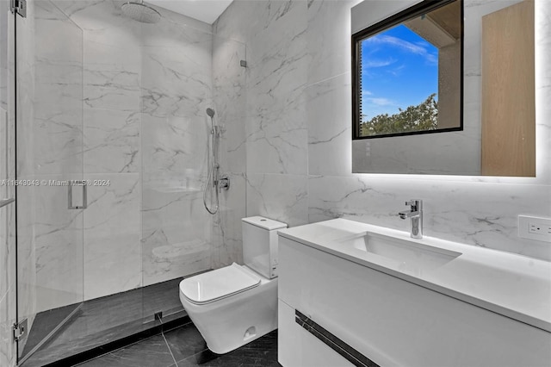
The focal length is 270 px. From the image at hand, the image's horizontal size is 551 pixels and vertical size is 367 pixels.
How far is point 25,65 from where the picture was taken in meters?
1.73

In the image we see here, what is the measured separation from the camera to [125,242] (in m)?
2.35

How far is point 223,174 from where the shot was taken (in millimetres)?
2363

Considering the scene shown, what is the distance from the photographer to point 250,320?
172 centimetres

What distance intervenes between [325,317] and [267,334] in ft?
3.21

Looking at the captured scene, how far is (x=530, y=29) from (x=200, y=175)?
2.07 metres

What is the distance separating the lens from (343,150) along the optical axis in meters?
1.56

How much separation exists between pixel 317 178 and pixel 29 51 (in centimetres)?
206

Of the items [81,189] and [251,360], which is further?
[81,189]

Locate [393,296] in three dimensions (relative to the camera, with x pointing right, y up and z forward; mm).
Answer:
(361, -346, 831)

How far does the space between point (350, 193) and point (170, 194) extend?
1400mm

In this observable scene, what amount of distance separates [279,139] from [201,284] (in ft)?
3.68

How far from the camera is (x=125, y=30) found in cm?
233

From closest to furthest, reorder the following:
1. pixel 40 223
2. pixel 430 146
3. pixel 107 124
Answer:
pixel 430 146 → pixel 40 223 → pixel 107 124

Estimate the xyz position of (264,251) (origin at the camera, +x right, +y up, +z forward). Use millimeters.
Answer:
(-73, -466, 1851)

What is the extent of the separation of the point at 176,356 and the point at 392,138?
5.90 feet

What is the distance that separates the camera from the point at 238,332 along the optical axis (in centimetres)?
169

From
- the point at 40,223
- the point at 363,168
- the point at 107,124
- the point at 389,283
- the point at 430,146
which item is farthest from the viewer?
the point at 107,124

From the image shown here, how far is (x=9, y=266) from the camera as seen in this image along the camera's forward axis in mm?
1474

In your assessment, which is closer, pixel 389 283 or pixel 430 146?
pixel 389 283

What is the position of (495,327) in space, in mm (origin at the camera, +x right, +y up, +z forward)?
(506, -332, 625)

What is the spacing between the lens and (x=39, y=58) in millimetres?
1853

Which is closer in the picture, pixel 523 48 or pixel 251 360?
pixel 523 48
